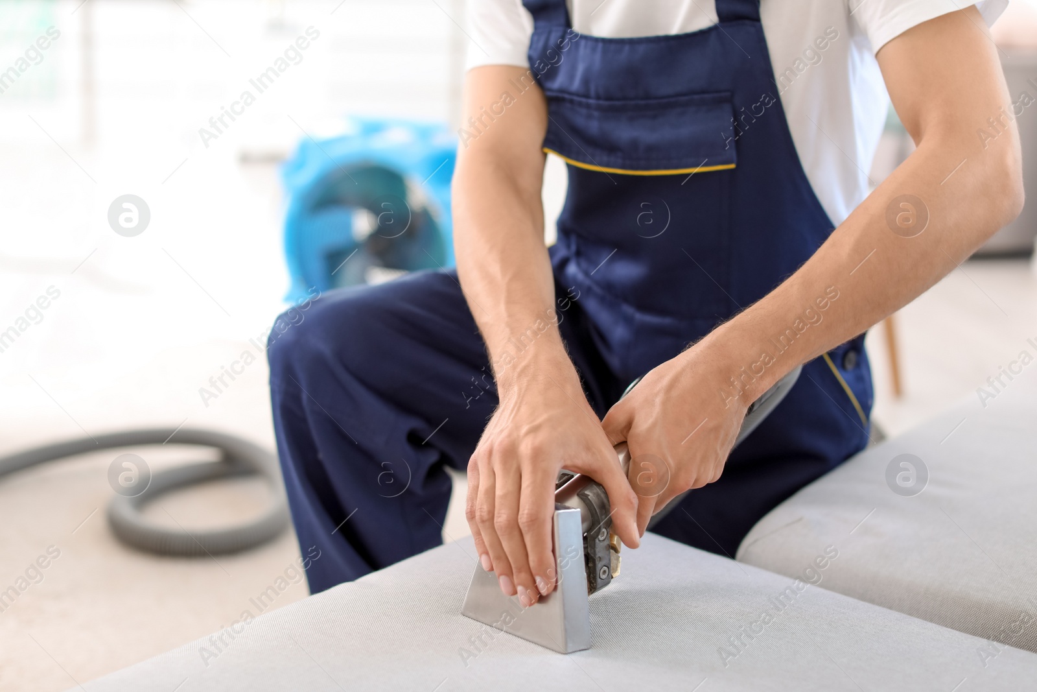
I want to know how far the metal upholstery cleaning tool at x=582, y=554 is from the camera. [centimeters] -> 89.7 centimeters
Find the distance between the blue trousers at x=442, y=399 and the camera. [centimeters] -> 120.0 centimeters
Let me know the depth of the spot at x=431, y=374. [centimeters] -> 120.3 centimeters
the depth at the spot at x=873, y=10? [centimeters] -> 106.7 centimeters
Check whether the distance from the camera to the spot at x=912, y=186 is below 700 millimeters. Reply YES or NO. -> NO
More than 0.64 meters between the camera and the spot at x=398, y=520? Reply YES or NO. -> YES
